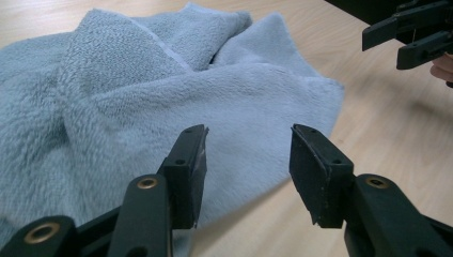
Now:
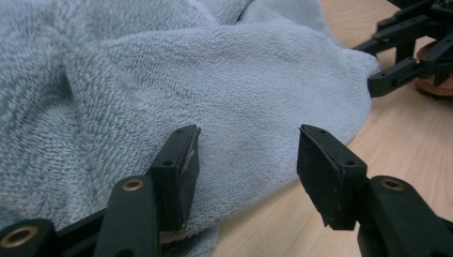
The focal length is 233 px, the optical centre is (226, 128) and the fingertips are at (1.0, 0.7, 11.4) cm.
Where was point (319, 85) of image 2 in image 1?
[282, 111]
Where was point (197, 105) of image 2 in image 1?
[168, 138]
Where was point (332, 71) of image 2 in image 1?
[295, 98]
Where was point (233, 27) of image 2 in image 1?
[200, 73]
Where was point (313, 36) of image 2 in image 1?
[275, 71]
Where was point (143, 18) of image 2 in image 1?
[127, 73]
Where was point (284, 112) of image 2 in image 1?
[246, 138]
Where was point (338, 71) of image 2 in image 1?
[300, 97]
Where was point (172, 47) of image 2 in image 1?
[148, 97]
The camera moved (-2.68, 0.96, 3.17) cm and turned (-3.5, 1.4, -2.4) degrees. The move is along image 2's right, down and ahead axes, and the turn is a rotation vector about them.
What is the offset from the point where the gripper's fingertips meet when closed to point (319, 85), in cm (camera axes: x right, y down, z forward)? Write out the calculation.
Same point in image 1: (282, 111)
Lens distortion: small
Without the rotation = (282, 111) rotated by (3.5, -1.4, 2.4) degrees = (277, 99)
Disparity in x = 277 - 319 = -42 px
Pixels from centre = 277 - 226 = 51 px
Depth = (focal length * move right - pixels from centre * move ahead) / disparity = (233 * (-2.68) - 51 * 3.17) / (-42) = (-624.44 - 161.67) / (-42) = -786.11 / (-42) = 18.7 cm
Right of the camera = (x - centre x) * depth / focal length = (319 - 226) * 18.7 / 233 = 7.5 cm
Down from the camera = (y - centre y) * depth / focal length = (85 - 128) * 18.7 / 233 = -3.5 cm
From the fingertips = (right, down, depth) - fingertips = (7.5, -3.5, 18.7) - (1.0, 0.7, 11.4) = (6.5, -4.2, 7.3) cm
Is that point where the fingertips would close? no
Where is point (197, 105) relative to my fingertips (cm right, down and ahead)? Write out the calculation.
Same point in image 1: (168, 138)
Lens distortion: small
Without the rotation = (168, 138) rotated by (3.5, -1.4, 2.4) degrees = (162, 121)
Disparity in x = 162 - 197 = -35 px
Pixels from centre = 162 - 226 = -64 px
Depth = (focal length * move right - pixels from centre * move ahead) / disparity = (233 * (-2.68) - (-64) * 3.17) / (-35) = (-624.44 - (-202.88)) / (-35) = -421.56 / (-35) = 12.0 cm
Right of the camera = (x - centre x) * depth / focal length = (197 - 226) * 12.0 / 233 = -1.5 cm
Down from the camera = (y - centre y) * depth / focal length = (105 - 128) * 12.0 / 233 = -1.2 cm
From the fingertips = (right, down, depth) - fingertips = (-1.5, -1.2, 12.0) - (1.0, 0.7, 11.4) = (-2.5, -1.9, 0.6) cm
Is that point where the fingertips would close? maybe
